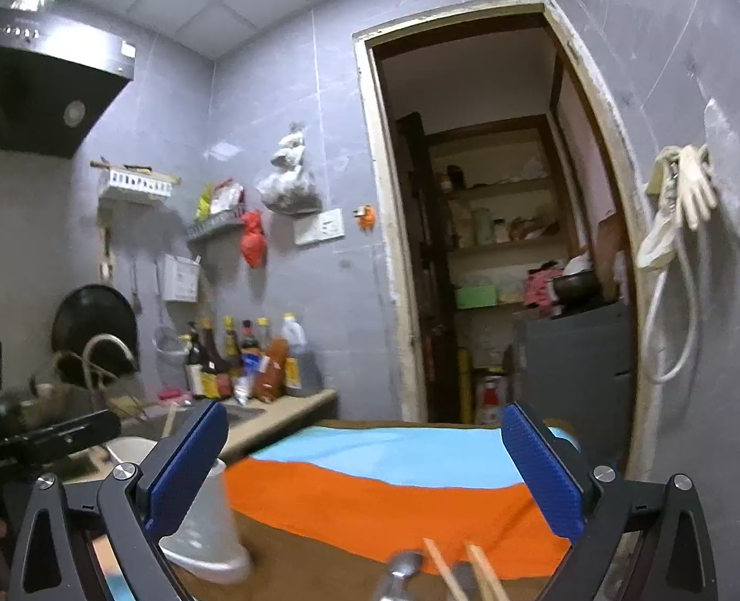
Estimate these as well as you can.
Looking at the point at 601,301 and the point at 440,348, the one further back is the point at 440,348.
The point at 155,205 has a depth from the camera of 96 centimetres.
The real-world distance between the point at 336,191 and the point at 440,348 is approximately 100 centimetres.
The distance between the lens and the point at 306,92 is 101 centimetres.
Measured from the camera, the closer of the point at 533,75 and the point at 270,334 is the point at 270,334.
Seen from the camera, the point at 336,191 lies at a depth of 98 centimetres.
The real-world distance between the point at 533,75 and the point at 155,205 is approximately 220 centimetres.
